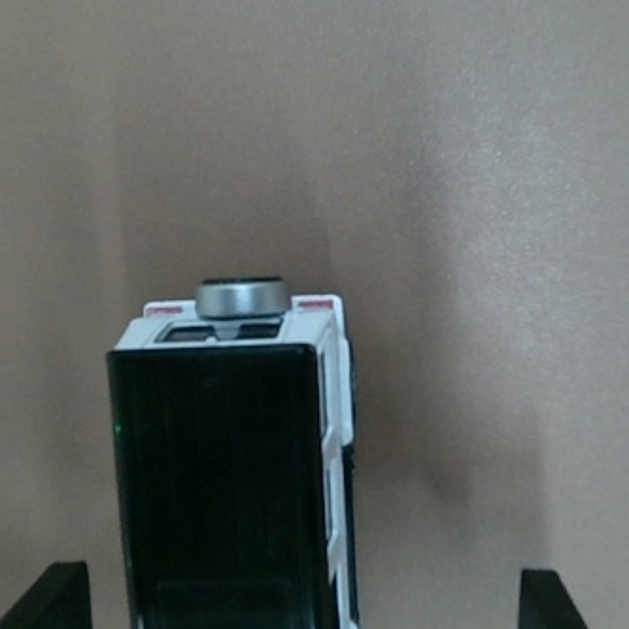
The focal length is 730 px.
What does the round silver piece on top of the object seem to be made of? Metal or metallic-looking plastic
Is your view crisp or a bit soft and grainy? A bit soft and grainy
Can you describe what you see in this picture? A boxy white object with a glossy black face and a round silver piece on top sits against a plain brownish-grey surface, with two dark gripper tips at the lower edges.
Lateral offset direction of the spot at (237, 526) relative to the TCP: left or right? That's left.
